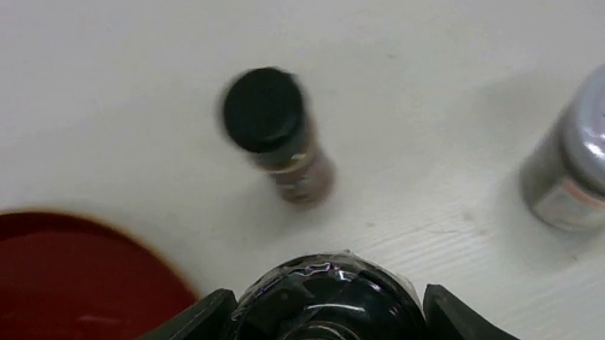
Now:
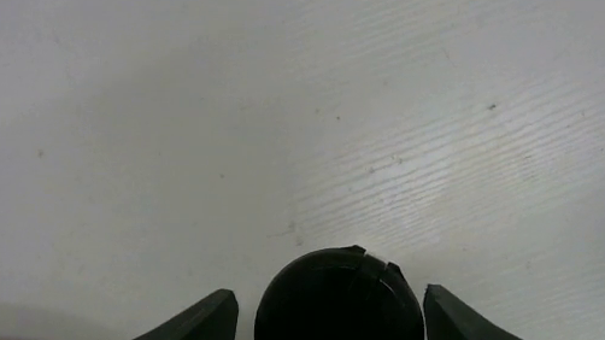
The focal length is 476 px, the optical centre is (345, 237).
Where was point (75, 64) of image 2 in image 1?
[119, 46]
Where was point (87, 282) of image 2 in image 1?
[118, 184]
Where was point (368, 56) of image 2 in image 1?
[310, 31]
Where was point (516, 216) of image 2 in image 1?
[409, 123]
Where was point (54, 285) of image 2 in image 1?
[95, 187]
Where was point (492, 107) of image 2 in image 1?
[391, 57]
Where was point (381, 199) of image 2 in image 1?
[319, 118]
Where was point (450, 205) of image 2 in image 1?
[365, 119]
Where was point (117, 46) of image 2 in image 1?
[148, 34]
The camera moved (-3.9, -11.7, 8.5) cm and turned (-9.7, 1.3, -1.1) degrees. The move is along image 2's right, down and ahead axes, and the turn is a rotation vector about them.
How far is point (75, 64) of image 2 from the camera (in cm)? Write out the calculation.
In image 1: (119, 46)
Lens distortion: small
With the camera's turn undone = (119, 46) rotated by (9.7, -1.3, 1.1) degrees = (89, -64)
Disparity in y = -64 - 64 = -128 px
Pixels from centre = -64 - 237 = -301 px
Depth = (focal length * move down - pixels from centre * move ahead) / disparity = (476 * (-11.7) - (-301) * 8.5) / (-128) = (-5569.2 - (-2558.5)) / (-128) = -3010.7 / (-128) = 23.5 cm
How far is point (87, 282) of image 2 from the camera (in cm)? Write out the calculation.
In image 1: (118, 184)
Lens distortion: small
With the camera's turn undone = (118, 184) rotated by (9.7, -1.3, 1.1) degrees = (98, 94)
Disparity in y = 94 - 282 = -188 px
Pixels from centre = 94 - 237 = -143 px
Depth = (focal length * move down - pixels from centre * move ahead) / disparity = (476 * (-11.7) - (-143) * 8.5) / (-188) = (-5569.2 - (-1215.5)) / (-188) = -4353.7 / (-188) = 23.2 cm
